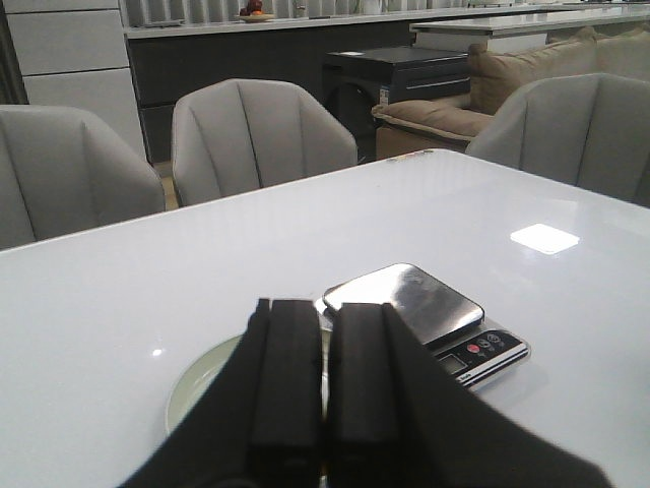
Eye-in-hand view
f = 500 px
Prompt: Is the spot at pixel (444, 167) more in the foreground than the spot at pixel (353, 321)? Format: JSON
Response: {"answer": false}

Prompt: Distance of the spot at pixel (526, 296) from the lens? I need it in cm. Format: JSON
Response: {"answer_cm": 62.4}

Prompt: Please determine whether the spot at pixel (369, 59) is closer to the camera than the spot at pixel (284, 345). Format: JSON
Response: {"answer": false}

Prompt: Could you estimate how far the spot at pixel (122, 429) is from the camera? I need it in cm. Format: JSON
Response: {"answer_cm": 45.2}

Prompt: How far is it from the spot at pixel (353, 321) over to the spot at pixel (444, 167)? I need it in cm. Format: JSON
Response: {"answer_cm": 101.9}

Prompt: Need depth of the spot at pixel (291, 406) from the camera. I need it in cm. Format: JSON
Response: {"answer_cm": 8.0}

